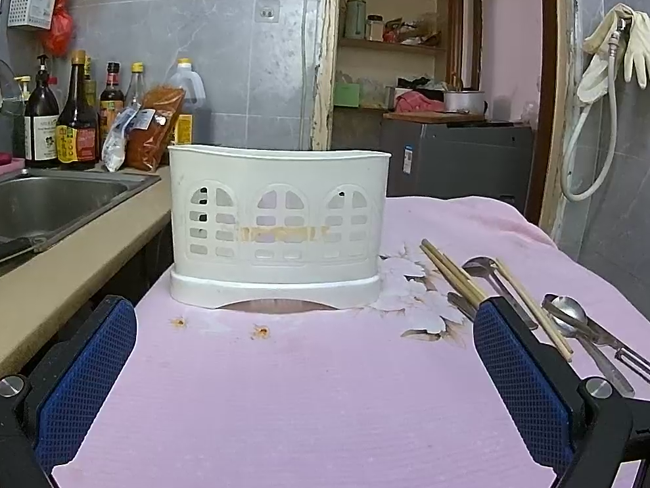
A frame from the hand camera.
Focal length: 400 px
Q1. wondering how long the white basket located at <260, 222> is
A1. 0.174 m

Q2. Find the depth of the pink cloth located at <323, 451>.
A2. 0.174 m

Q3. Would you mind estimating how wide the white basket located at <260, 222> is?
A3. 0.117 m

